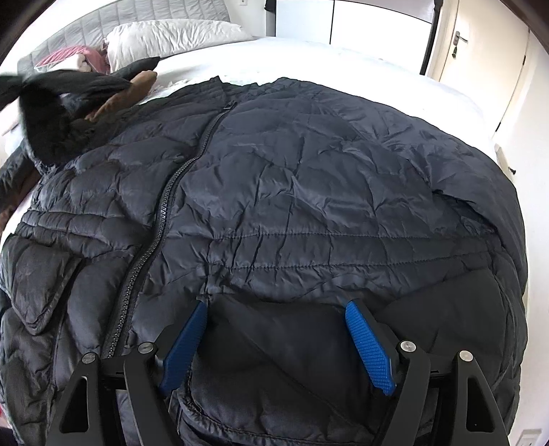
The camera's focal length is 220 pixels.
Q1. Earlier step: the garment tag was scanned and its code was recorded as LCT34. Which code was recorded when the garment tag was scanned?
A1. The recorded code was LCT34.

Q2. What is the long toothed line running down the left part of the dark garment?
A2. It is the jacket's zipper.

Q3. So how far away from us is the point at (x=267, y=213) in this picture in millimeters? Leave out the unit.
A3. 158

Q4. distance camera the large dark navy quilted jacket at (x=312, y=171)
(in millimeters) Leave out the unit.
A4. 175

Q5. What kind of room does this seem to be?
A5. A bedroom

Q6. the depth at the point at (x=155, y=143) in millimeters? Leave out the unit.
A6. 235

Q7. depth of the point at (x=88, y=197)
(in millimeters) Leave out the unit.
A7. 180

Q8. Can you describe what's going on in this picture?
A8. A dark quilted jacket is spread out across a white bed, with a pillow and some other fabric items toward the far left. A black gripper with blue-lined fingers reaches in from the bottom of the view. White furniture and a door are visible in the background.

